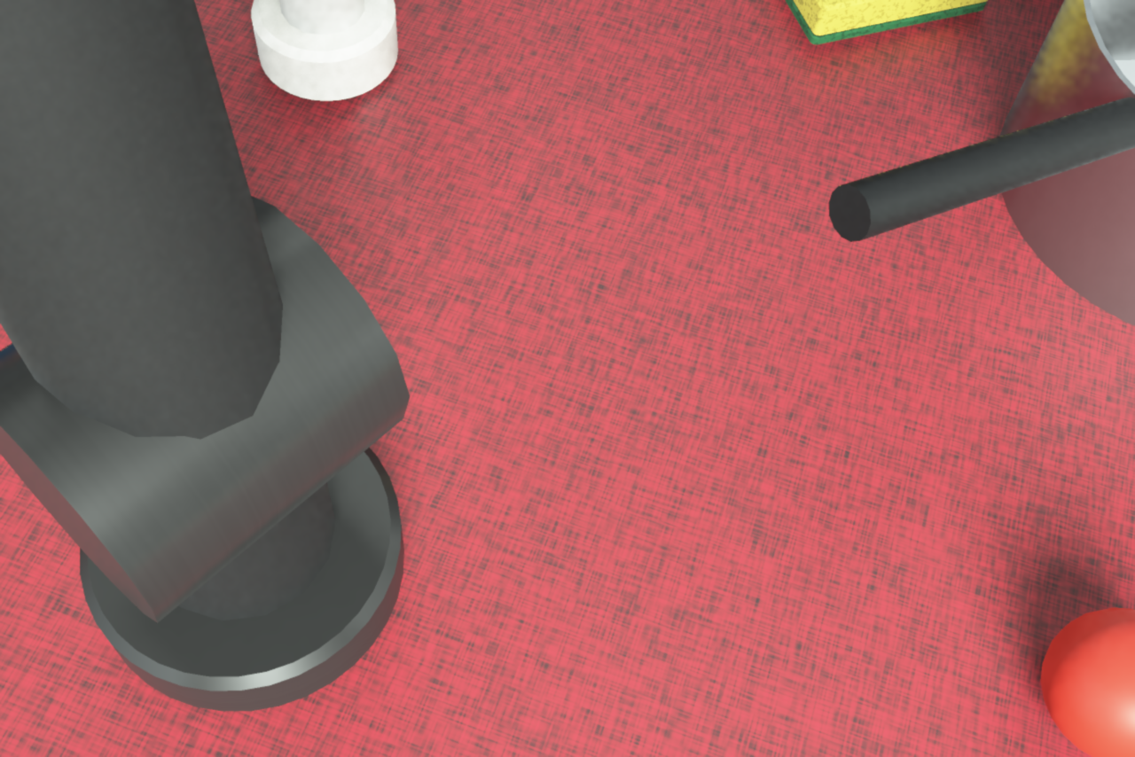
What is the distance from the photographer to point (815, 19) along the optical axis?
682 mm

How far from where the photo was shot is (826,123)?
66.5 cm

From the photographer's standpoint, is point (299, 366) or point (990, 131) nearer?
point (299, 366)

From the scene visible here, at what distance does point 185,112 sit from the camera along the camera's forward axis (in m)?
0.275

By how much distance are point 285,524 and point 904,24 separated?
0.477 m

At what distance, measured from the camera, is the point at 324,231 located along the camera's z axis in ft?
1.984

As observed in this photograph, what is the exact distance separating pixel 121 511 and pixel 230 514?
34 mm

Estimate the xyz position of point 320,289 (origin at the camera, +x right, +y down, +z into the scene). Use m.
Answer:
(-0.074, -0.027, 0.372)

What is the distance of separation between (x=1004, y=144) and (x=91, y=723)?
0.422 m

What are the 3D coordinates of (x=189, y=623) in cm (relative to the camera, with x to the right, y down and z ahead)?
(-14.2, 9.2, 46.4)

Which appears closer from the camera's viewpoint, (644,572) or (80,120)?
(80,120)

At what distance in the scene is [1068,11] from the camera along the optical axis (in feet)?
1.899

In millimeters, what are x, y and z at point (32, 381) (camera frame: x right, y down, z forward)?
(-149, 1, 345)

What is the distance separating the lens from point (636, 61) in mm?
679

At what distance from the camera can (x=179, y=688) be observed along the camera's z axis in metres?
0.460

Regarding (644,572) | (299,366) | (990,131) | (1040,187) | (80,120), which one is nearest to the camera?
(80,120)

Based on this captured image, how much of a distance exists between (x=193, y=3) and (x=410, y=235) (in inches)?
13.14

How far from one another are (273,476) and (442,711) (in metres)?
0.160

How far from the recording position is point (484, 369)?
571 millimetres

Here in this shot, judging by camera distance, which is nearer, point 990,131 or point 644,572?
point 644,572

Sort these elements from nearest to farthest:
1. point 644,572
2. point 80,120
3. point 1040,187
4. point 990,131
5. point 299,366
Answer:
point 80,120 → point 299,366 → point 644,572 → point 1040,187 → point 990,131

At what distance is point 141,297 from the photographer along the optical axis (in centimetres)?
29.8

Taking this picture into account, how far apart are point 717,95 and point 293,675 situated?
0.384 metres
